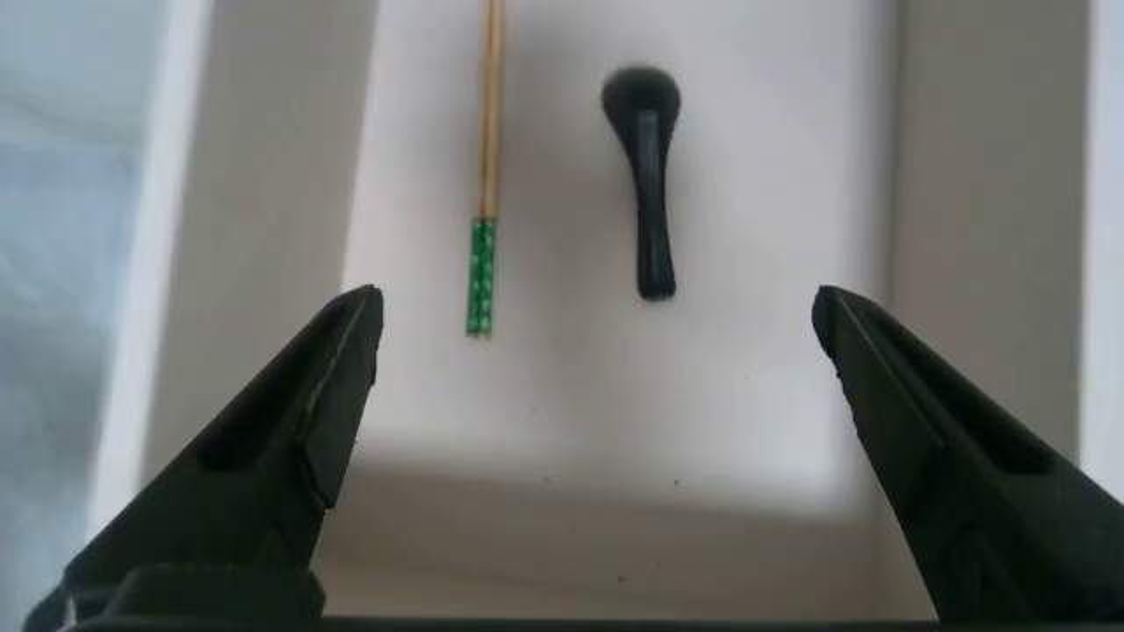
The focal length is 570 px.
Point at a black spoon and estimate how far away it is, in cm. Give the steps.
Position in the image: (638, 93)
Endpoints: (640, 67), (640, 294)
Size in pixels = 294 - 67 = 227 px
Real size ≈ 13.6 cm
Depth = focal length × real size / size in pixels = 570 × 13.6 / 227 = 34.1 cm
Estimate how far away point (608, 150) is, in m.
0.36
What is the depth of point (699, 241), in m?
0.35
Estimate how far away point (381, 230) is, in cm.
36.2
